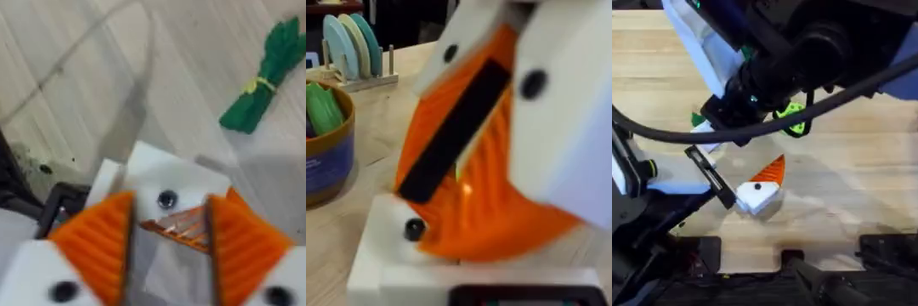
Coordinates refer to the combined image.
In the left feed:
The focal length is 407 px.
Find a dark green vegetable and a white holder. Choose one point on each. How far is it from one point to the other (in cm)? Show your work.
Dark green vegetable: pixel (264, 74), depth ~ 33.5 cm
White holder: pixel (160, 175), depth ~ 20.8 cm
Gap in the image plane ~ 12.2 cm
Depth gap = 33.5 - 20.8 = 12.7 cm
Total distance = sqrt(gap in the image plane**2 + depth gap**2) = sqrt(12.2**2 + 12.7**2) = 17.6 cm
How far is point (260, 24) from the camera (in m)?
0.353
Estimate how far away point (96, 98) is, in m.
0.394
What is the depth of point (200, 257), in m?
0.376
